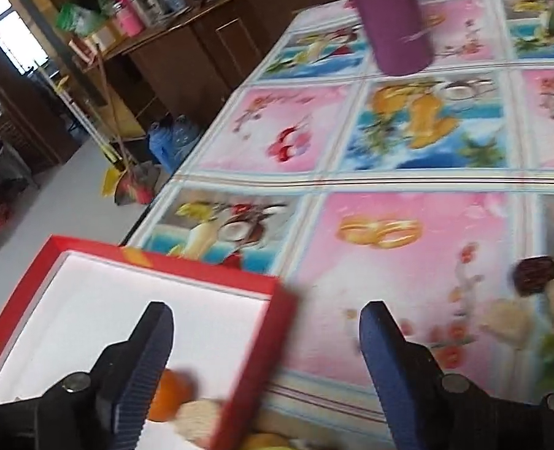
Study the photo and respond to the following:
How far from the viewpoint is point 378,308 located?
108mm

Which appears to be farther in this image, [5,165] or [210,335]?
[5,165]

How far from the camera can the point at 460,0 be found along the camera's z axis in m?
0.350

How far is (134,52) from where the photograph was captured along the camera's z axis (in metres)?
1.451

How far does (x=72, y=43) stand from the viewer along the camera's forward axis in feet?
5.165

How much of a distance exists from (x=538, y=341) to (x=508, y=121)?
0.166 m

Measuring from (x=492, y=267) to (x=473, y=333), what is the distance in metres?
0.038

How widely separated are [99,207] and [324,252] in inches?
91.30

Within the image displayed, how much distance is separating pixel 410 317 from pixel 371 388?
4.2cm

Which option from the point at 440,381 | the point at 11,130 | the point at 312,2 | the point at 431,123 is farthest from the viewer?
the point at 11,130

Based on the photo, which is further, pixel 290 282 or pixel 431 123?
pixel 431 123

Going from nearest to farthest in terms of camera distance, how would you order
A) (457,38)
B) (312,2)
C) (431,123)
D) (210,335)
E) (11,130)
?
(210,335) → (431,123) → (457,38) → (312,2) → (11,130)

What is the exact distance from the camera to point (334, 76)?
0.379 meters

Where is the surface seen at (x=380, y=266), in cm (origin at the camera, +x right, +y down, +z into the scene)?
(5.9, 2.4, 21.1)

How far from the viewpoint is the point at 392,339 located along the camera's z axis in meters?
0.093

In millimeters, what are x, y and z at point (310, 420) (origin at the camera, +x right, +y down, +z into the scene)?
(17, 97, 169)

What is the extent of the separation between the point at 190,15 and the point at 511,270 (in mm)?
1432

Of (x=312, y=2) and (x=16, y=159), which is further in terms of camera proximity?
(x=16, y=159)

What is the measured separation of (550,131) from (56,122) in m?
3.959

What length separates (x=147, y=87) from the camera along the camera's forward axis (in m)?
1.981

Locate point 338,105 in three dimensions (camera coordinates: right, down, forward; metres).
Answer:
(0.058, -0.113, 0.341)

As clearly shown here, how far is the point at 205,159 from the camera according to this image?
0.355m

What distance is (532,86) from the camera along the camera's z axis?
24.3cm
